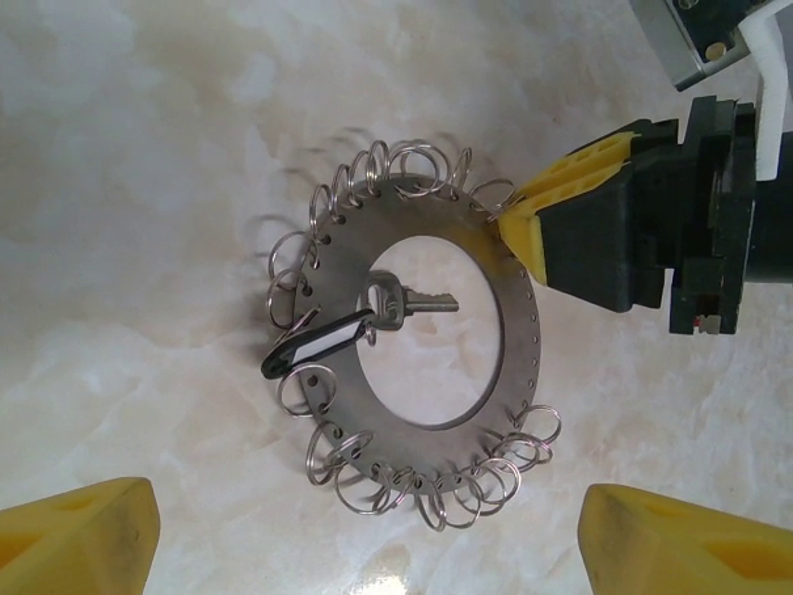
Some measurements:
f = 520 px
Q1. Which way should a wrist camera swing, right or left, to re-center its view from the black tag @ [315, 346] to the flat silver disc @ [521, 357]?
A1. right

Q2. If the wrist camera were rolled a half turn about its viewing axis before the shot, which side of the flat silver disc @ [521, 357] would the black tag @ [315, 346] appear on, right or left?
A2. right

